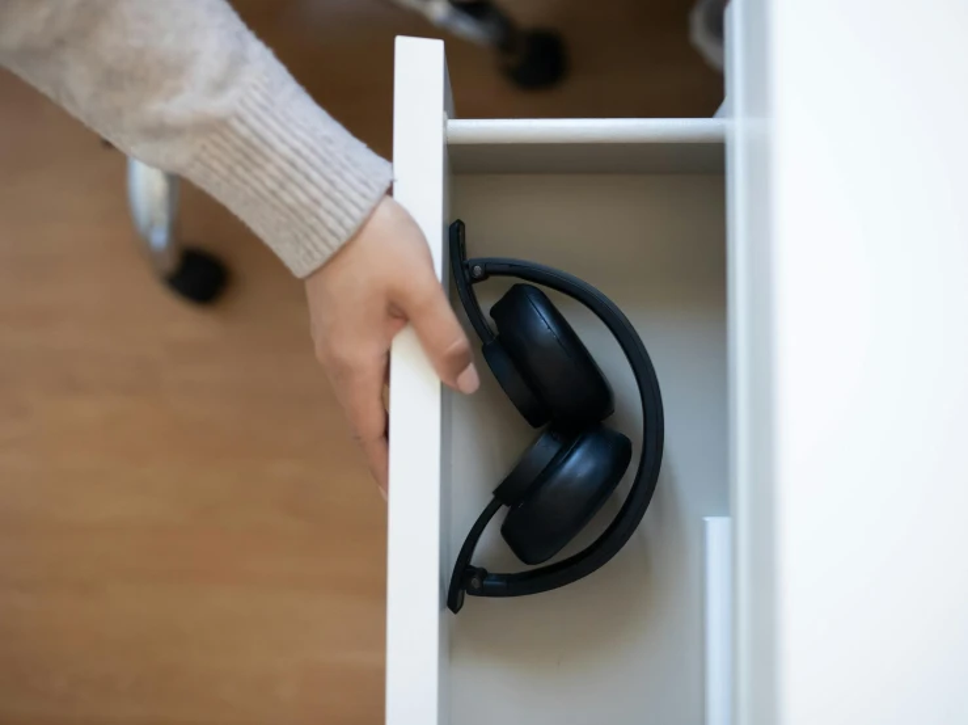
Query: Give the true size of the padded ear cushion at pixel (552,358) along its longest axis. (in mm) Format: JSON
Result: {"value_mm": 70}
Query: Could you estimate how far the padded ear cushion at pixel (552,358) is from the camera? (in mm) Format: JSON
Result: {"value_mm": 483}
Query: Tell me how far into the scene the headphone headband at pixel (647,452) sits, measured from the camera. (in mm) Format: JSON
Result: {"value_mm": 495}
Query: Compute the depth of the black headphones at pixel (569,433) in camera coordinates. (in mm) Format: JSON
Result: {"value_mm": 509}
